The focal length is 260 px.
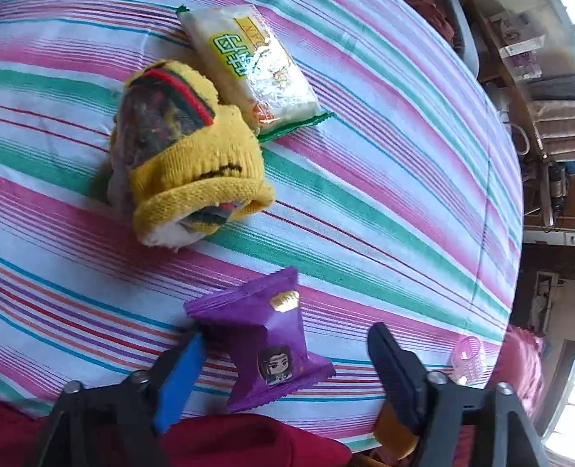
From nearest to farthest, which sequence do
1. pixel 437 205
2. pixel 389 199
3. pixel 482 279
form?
pixel 389 199 < pixel 437 205 < pixel 482 279

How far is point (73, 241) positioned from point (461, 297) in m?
0.307

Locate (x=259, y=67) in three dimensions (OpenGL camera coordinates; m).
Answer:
(-0.013, 0.077, -0.100)

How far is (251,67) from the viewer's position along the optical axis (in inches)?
3.88

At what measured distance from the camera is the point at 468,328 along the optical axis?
223mm

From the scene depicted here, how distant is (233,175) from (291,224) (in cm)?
6.2

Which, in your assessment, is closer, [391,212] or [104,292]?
[104,292]

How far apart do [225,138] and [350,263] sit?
104 millimetres

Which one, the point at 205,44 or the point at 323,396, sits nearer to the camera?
the point at 205,44

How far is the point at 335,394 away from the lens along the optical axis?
14.3 cm

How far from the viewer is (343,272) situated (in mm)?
145

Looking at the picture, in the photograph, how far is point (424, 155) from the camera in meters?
0.186

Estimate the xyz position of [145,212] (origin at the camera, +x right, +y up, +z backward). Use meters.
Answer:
(-0.040, 0.007, -0.064)

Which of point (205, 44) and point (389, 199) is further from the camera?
point (389, 199)

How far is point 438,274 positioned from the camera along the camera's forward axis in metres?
0.190

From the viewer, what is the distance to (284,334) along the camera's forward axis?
9.1 centimetres

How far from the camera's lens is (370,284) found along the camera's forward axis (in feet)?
0.504

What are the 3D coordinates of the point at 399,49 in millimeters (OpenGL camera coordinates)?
(107, 183, -184)

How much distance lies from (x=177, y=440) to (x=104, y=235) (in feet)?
0.361

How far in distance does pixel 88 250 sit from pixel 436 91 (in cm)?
31.3

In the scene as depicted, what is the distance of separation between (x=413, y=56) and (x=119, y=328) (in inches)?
12.73

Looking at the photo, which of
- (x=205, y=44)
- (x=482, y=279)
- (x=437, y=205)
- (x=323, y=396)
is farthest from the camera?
(x=482, y=279)

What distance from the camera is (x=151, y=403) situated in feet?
0.186
